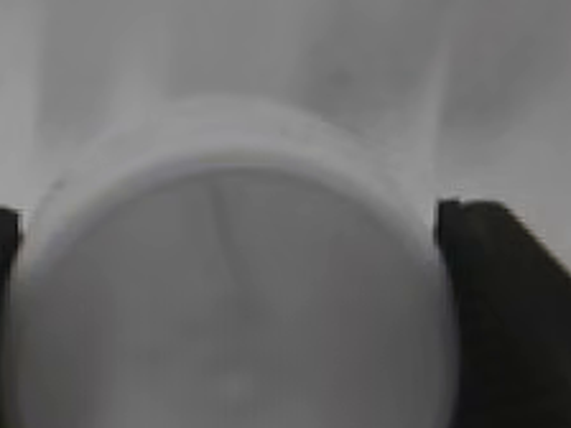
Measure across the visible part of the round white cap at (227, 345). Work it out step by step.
Real size ≈ 3.7 cm
Opposite edges: (1, 345), (455, 345)
Size in pixels = 455 − 1 = 454 px
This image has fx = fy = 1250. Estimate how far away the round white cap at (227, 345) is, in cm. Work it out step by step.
Distance from the camera = focal length × real size ÷ size in pixels = 1250 × 3.7 ÷ 454 = 10.2 cm
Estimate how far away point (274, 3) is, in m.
0.13
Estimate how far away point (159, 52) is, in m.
0.13
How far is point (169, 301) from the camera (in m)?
0.10
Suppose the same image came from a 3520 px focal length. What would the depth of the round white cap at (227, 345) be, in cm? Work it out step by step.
Distance from the camera = focal length × real size ÷ size in pixels = 3520 × 3.7 ÷ 454 = 28.7 cm
